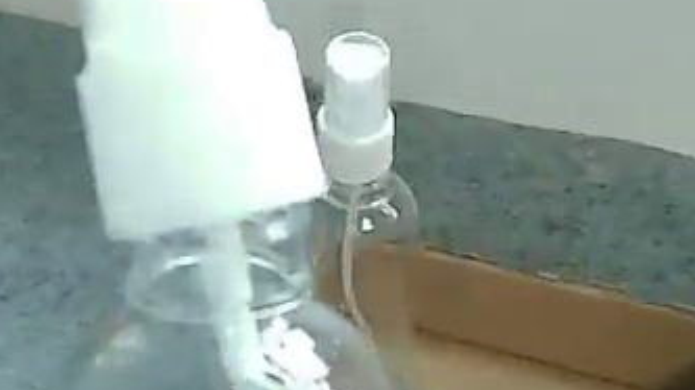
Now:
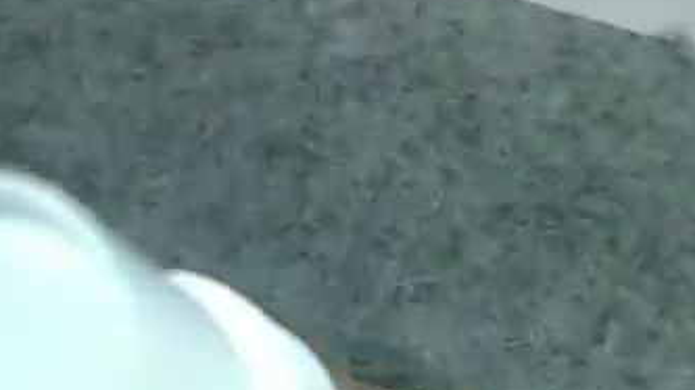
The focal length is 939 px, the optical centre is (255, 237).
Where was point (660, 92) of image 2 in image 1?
out of view
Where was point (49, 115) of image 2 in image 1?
[419, 201]
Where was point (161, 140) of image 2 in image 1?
[484, 216]
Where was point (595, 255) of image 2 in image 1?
out of view
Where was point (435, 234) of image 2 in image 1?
[649, 269]
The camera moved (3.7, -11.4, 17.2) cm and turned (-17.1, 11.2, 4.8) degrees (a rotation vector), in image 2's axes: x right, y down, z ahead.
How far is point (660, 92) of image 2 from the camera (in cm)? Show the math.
Match in image 1: out of view, so can't triangulate
Depth by eye ≈ 24.8 cm
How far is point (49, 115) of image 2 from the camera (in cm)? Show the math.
Match in image 1: (419, 201)
Lens distortion: small
Without the rotation = (419, 201) rotated by (17.1, -11.2, -4.8) degrees = (221, -96)
Shift in y = -96 − 115 = -211 px
Pixels from centre = -96 − 237 = -333 px
Depth = (focal length × move down − pixels from centre × move ahead) / shift = (939 × (-11.4) − (-333) × 17.2) / (-211) = (-10704.6 − (-5727.6)) / (-211) = -4977 / (-211) = 23.6 cm
